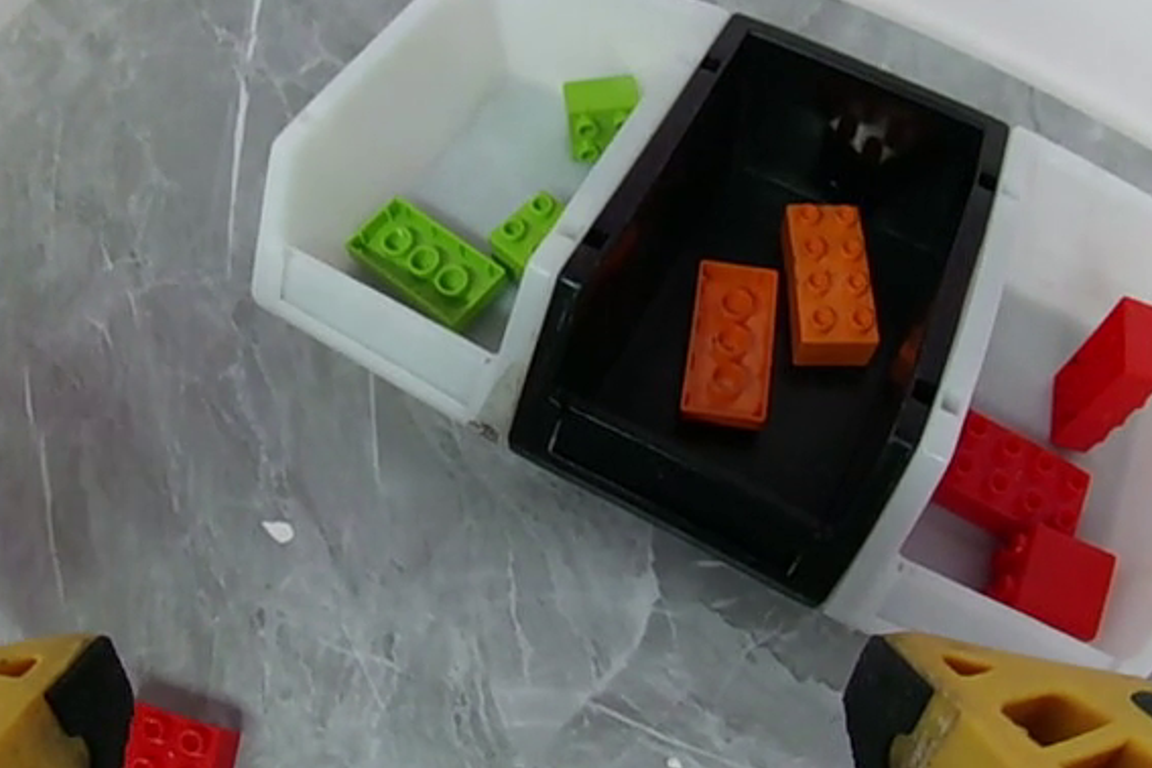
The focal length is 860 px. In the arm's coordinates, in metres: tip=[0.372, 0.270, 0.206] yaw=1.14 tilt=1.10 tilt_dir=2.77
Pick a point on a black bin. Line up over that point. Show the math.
Black bin: at (663, 476)
Going straight down, the gripper lands at: (559, 760)
Error right in the picture ≈ 0.037 m
Error up in the picture ≈ 0.086 m
Picture right, in the arm's axes = (cos(yaw), sin(yaw)) = (cos(1.14), sin(1.14)) = (0.418, 0.909)
Picture up, in the arm's axes = (-sin(yaw), cos(yaw)) = (-0.909, 0.418)
Move = error right × picture right + error up × picture up = 0.037 × (0.418, 0.909) + 0.086 × (-0.909, 0.418) = (-0.063, 0.070) m
Goal = tip + move = (0.372, 0.270) + (-0.063, 0.070) = (0.309, 0.340) m
Distance to move = √((-0.063)² + 0.070²) = 0.094 m
Lined up already (within 0.02 m)? 0.094 ≥ 0.02, so no
